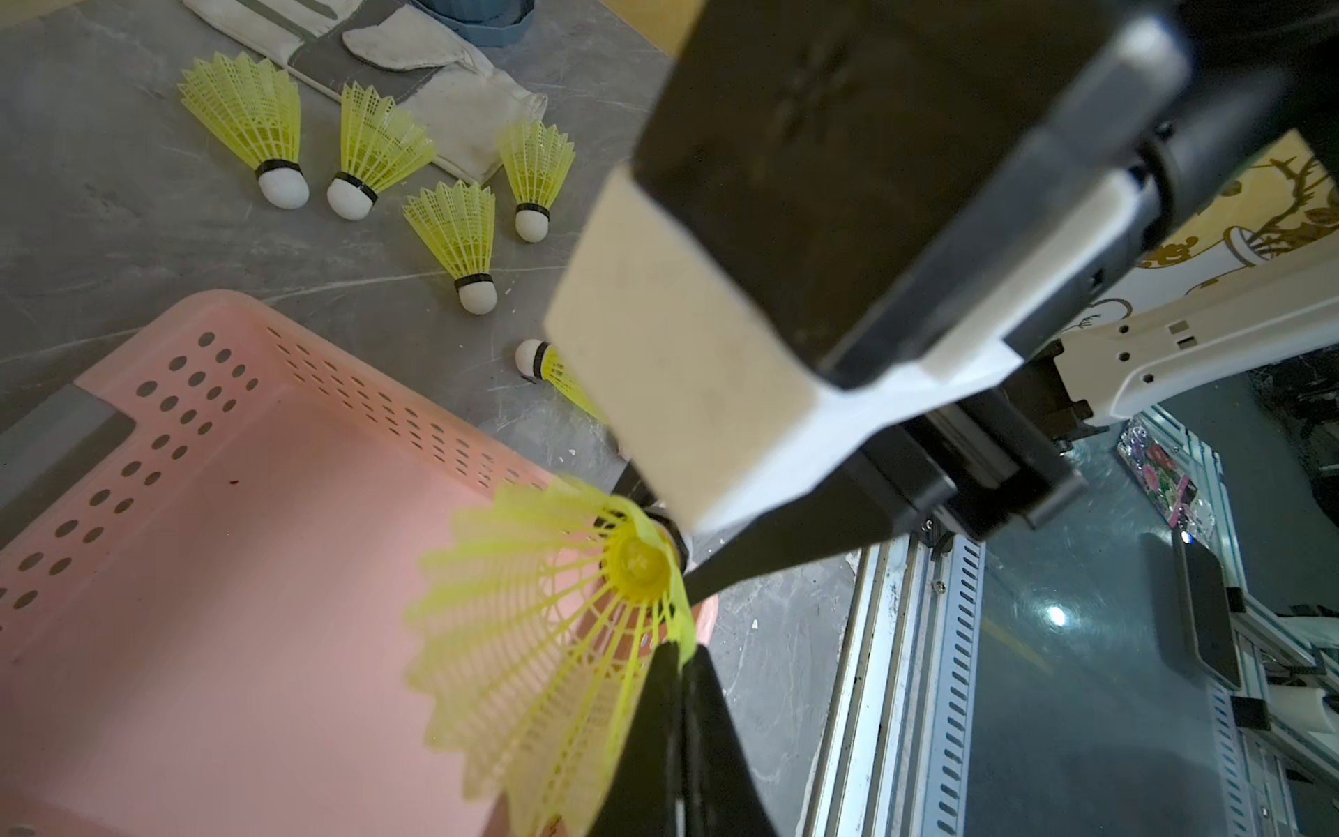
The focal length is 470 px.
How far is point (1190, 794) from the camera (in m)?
0.45
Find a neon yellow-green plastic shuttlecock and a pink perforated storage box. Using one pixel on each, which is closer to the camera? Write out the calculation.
Neon yellow-green plastic shuttlecock: at (537, 152), depth ~ 36.5 cm
Pink perforated storage box: at (211, 585), depth ~ 24.1 cm
Comparison: 24.1 < 36.5
Closer to the camera: pink perforated storage box
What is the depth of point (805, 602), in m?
0.37
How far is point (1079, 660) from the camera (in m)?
0.46
